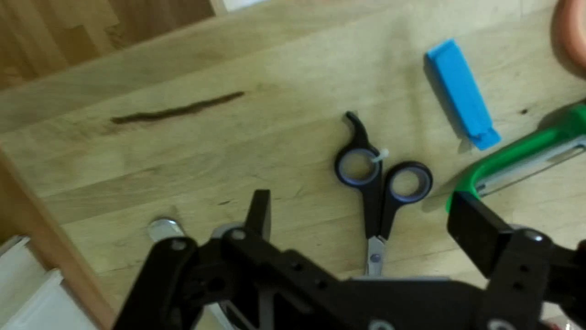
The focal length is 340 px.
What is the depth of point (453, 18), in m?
0.170
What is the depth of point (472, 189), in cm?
19.5
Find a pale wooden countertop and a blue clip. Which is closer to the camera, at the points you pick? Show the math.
Pale wooden countertop: pixel (274, 151), depth ≈ 20.7 cm
Blue clip: pixel (462, 94), depth ≈ 18.1 cm
Comparison: 18.1 < 20.7
Closer: blue clip
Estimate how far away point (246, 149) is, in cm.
20.8
